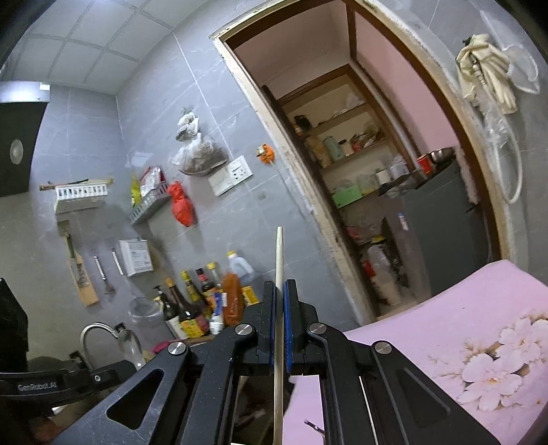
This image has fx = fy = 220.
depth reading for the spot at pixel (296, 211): 730 mm
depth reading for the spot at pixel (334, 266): 716 mm
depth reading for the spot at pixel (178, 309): 723 mm
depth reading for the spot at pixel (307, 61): 1699 mm
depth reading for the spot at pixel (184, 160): 728 mm
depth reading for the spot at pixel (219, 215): 818 mm
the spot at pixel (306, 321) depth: 84 mm
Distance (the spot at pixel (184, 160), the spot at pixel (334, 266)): 662 mm
